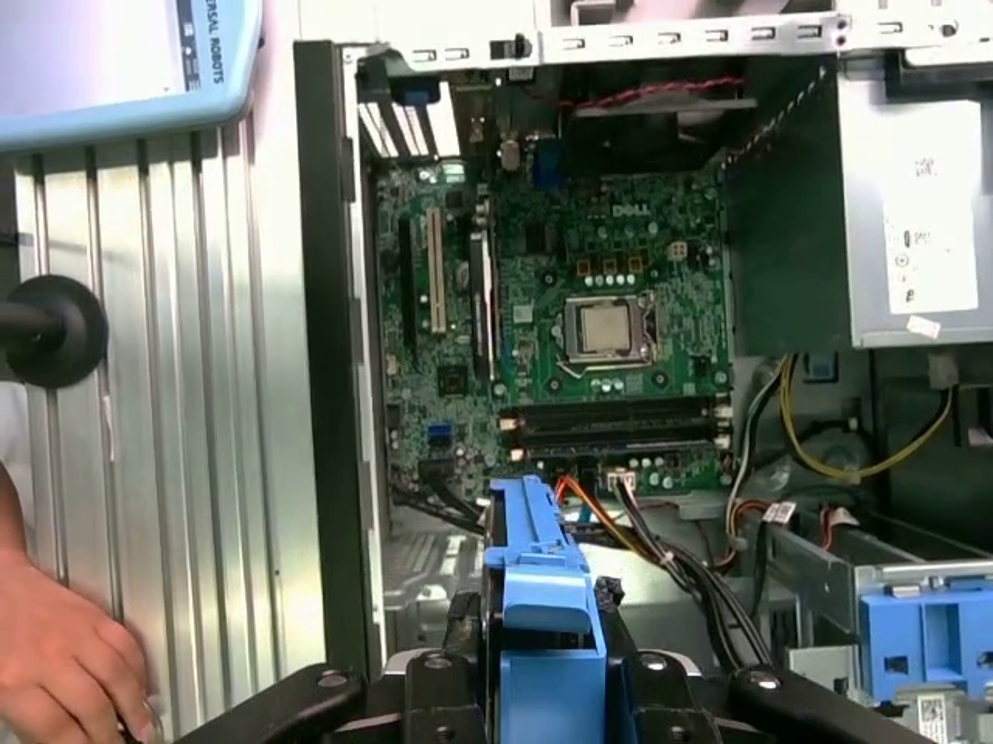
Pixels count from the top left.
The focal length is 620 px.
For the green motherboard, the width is 24.4 cm.
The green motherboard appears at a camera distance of 43.5 cm.
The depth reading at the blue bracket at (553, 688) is 11.5 cm.
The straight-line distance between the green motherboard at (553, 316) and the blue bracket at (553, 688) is 33.8 cm.
